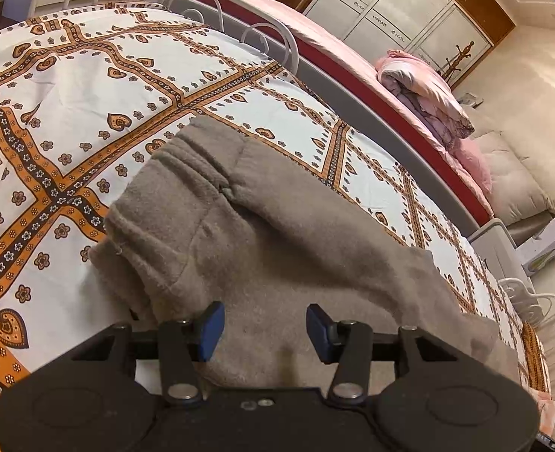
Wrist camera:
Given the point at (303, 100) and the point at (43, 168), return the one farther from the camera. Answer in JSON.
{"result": "point at (303, 100)"}
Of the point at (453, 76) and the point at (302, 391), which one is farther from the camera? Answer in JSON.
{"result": "point at (453, 76)"}
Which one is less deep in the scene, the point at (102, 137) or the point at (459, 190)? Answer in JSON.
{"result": "point at (102, 137)"}
